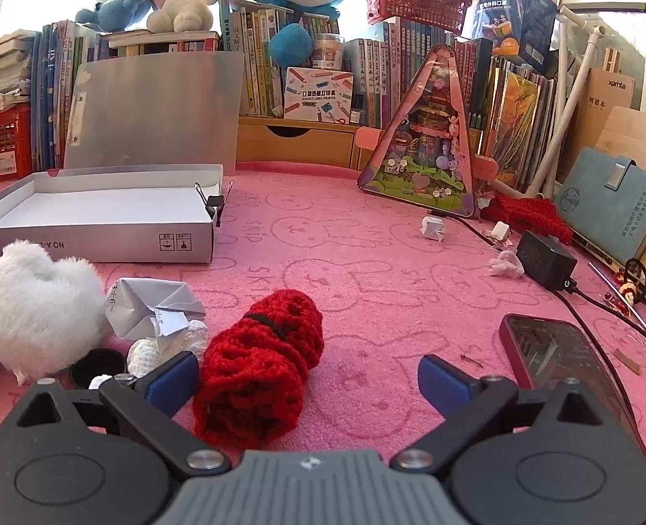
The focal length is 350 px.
(1) is the spot at pixel (x=470, y=331) nearer to camera compared to the spot at pixel (x=164, y=137)
Yes or no?
Solution: Yes.
(2) Camera-to-spot at pixel (x=126, y=427) range?
Solution: 2.6 inches.
(3) So how far is the spot at pixel (x=470, y=331) from the spot at pixel (x=126, y=427)?
Solution: 9.3 inches.
(4) camera to the spot at pixel (x=128, y=395) distance pls
Solution: 2.9 inches.
(5) Estimate the camera's range to the spot at pixel (x=313, y=185).
Solution: 21.6 inches.
(6) Guess how far the spot at pixel (x=292, y=233) is from the lens.
Solution: 14.3 inches.
(7) Please report the distance between the lens and the spot at pixel (x=70, y=205).
Solution: 14.3 inches.
